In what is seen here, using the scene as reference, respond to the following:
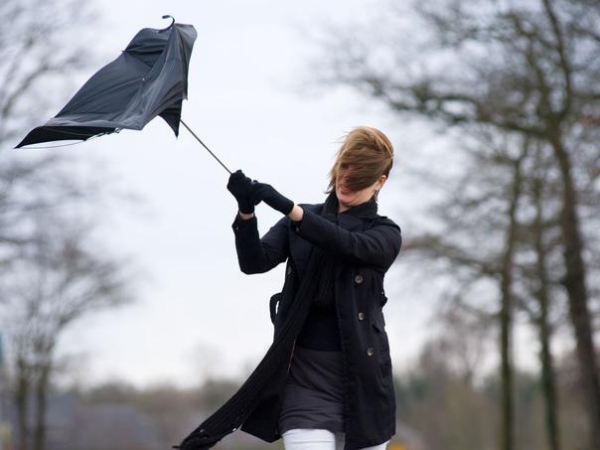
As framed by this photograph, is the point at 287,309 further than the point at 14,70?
No

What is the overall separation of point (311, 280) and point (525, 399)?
55.5 m

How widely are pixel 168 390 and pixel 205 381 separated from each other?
10.6m

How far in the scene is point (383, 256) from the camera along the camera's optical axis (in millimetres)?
4203

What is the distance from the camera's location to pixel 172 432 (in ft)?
249

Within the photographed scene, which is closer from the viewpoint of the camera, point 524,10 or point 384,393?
point 384,393

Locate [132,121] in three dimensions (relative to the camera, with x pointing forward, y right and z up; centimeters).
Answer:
(396, -63, 39)

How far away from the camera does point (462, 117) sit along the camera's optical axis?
23.6 m

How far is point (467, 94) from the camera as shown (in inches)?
912

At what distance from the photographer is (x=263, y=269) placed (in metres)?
4.22

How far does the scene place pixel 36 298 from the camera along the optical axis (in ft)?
130

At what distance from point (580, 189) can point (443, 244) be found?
4.46m

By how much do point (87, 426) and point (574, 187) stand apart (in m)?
62.0

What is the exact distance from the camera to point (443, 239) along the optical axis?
24395 mm

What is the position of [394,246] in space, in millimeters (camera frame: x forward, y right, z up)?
(4296, 390, -90)

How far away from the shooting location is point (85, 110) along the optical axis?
4.20 meters

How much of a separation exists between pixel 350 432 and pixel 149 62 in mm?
1729

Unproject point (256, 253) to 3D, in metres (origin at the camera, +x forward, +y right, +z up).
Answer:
(4.12, -0.17, -0.11)

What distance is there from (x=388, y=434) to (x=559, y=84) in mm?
17903

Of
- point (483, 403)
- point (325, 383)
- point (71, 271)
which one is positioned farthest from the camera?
point (483, 403)

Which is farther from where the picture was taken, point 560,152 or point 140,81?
point 560,152

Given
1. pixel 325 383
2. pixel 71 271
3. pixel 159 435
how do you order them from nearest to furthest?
pixel 325 383
pixel 71 271
pixel 159 435

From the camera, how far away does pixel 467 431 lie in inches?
2086
